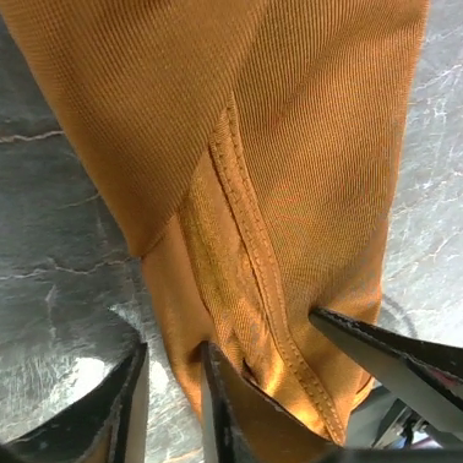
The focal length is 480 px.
The fingertips would come level with the cloth seen at (233, 127) after a forward move of 0.026 metres.
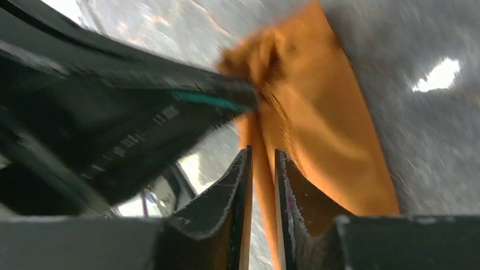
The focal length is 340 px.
The fingertips would come level with the cloth seen at (312, 114) after a forward move of 0.018 metres.
